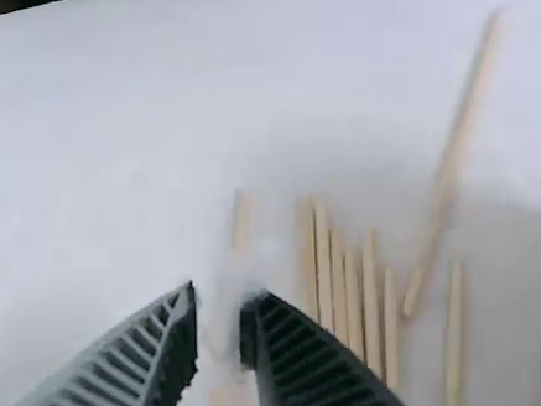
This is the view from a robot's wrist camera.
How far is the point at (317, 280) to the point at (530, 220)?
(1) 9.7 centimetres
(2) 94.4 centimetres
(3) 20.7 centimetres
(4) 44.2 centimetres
1
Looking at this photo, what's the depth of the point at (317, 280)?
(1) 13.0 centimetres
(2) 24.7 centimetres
2
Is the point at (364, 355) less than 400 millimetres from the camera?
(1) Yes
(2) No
1
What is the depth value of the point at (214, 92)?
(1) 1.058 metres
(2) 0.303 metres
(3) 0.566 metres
2
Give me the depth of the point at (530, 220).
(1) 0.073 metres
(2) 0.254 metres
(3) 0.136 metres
2
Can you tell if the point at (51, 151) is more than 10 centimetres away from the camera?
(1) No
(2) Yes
2
